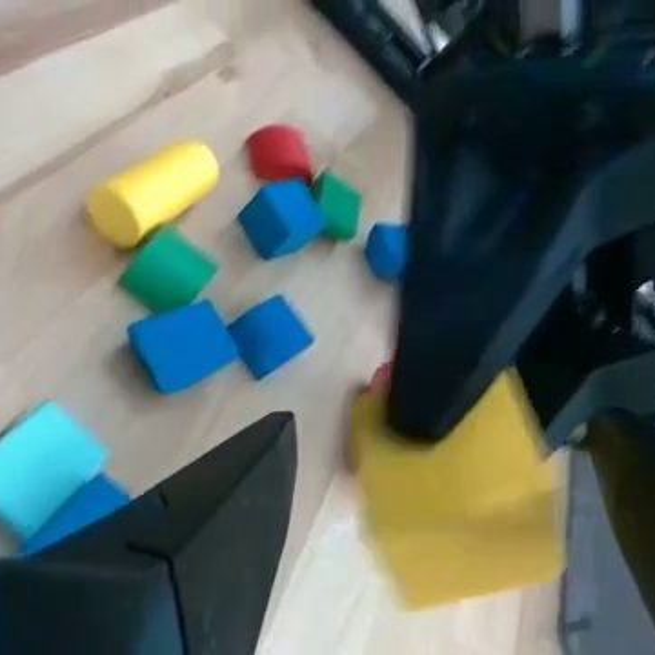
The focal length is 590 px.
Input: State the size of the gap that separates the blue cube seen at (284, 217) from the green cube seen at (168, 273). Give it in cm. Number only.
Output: 4.9
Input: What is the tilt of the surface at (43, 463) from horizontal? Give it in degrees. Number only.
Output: 1
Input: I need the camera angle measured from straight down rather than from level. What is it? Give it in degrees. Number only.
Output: 46
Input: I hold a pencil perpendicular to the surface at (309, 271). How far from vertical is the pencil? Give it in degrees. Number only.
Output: 0
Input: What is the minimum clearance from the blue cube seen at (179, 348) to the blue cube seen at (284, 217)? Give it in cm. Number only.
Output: 6.7
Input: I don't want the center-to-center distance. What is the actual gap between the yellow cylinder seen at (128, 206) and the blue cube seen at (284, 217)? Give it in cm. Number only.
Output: 2.5
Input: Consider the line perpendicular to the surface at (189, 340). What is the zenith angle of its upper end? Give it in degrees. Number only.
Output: 4
